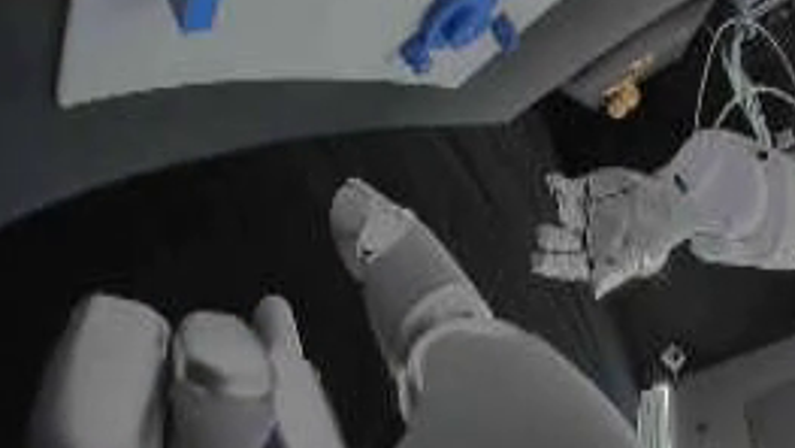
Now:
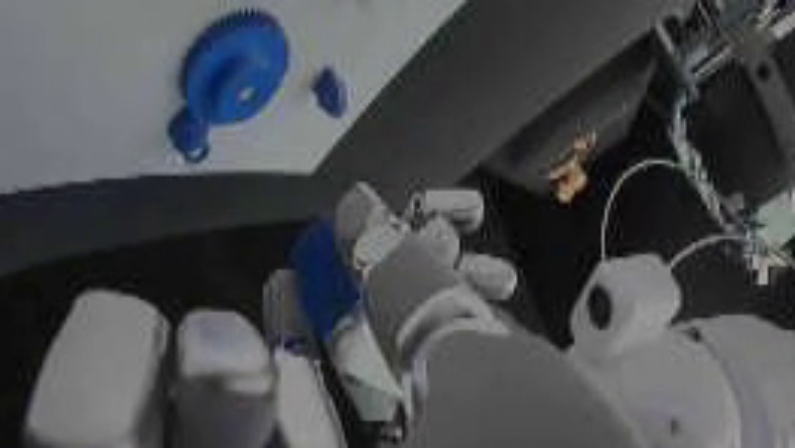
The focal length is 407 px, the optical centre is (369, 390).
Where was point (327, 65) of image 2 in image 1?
[504, 10]
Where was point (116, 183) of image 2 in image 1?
[345, 80]
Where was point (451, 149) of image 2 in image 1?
[546, 69]
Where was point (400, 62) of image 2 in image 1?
[544, 9]
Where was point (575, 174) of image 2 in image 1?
[629, 92]
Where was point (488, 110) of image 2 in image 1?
[583, 42]
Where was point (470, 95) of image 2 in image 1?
[575, 31]
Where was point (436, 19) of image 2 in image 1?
out of view
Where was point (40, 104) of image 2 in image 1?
[345, 12]
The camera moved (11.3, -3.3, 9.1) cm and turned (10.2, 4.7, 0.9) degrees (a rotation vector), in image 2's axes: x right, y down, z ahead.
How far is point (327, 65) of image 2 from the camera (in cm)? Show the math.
In image 1: (504, 10)
Lens distortion: too large to triangulate
Depth by eye ≈ 23.6 cm
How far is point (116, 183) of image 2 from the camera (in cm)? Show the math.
In image 1: (345, 80)
Lens distortion: too large to triangulate
Depth by eye ≈ 21.3 cm
